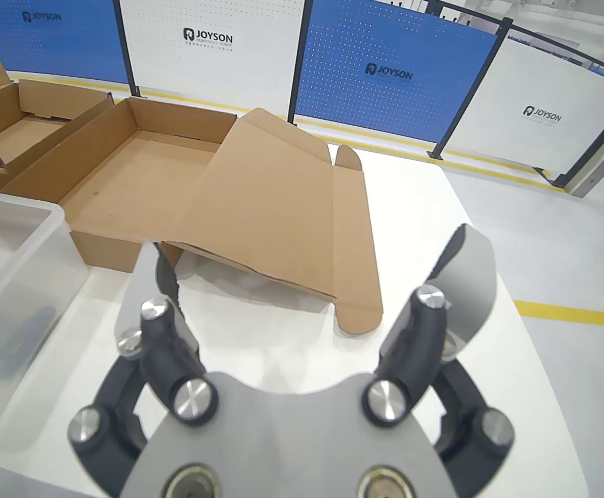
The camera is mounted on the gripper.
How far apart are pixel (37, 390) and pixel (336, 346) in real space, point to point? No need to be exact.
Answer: approx. 11 inches
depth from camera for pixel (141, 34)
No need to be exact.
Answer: approx. 72 inches
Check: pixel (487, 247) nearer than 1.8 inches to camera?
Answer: nope
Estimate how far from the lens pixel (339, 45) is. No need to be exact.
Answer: approx. 72 inches
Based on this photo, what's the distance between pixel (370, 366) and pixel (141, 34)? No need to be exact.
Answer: approx. 110 inches
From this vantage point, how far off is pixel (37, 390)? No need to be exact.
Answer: approx. 8 inches
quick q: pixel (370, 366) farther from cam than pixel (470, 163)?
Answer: nope
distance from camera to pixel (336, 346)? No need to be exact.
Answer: approx. 11 inches
